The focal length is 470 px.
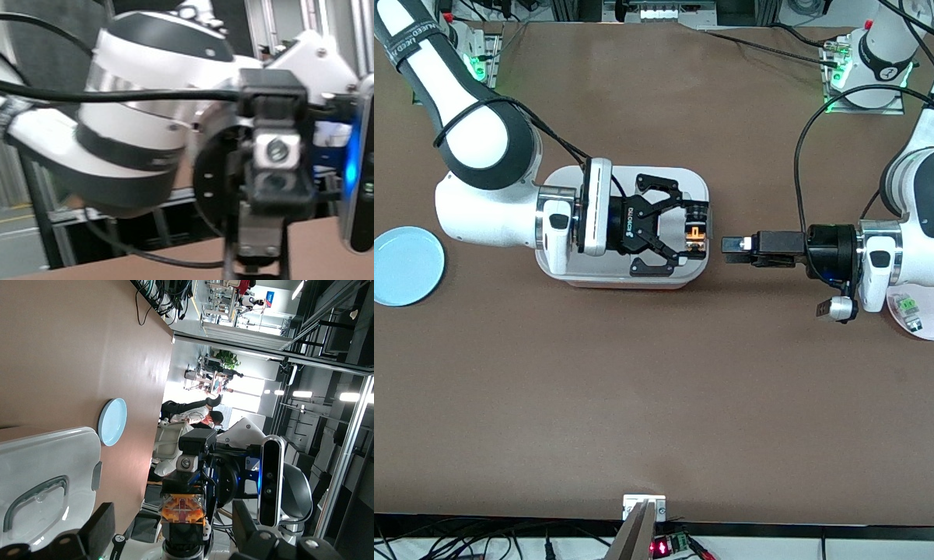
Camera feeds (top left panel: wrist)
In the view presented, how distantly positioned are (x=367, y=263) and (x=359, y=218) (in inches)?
31.08

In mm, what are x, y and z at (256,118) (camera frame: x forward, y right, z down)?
(254, 37, -11)

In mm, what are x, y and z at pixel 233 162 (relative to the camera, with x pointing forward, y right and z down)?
(276, 28, 14)

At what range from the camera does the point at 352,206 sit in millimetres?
272

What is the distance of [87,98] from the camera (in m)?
0.309

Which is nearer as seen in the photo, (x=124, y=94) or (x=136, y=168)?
(x=124, y=94)

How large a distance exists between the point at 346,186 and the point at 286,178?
64mm

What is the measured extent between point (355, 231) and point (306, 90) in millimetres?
93

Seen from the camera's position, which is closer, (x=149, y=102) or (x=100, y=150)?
(x=149, y=102)

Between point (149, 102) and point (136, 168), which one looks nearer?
point (149, 102)

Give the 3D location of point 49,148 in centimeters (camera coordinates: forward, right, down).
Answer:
(36.5, -10.2, 0.7)

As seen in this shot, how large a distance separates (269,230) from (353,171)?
2.46 inches

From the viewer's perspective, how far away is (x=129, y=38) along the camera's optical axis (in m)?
0.318

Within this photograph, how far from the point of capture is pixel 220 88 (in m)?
0.304

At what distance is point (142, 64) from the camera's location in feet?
1.030

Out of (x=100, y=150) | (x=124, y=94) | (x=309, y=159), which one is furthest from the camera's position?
(x=100, y=150)

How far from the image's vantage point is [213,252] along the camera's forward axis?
1214mm

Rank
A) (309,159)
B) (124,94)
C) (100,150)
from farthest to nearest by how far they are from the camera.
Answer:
(100,150) → (124,94) → (309,159)

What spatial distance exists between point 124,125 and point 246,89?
4.38 inches

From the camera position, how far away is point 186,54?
31.2 centimetres

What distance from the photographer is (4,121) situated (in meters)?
0.378

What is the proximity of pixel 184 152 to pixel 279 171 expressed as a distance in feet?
0.455

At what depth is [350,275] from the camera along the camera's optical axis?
94.3cm
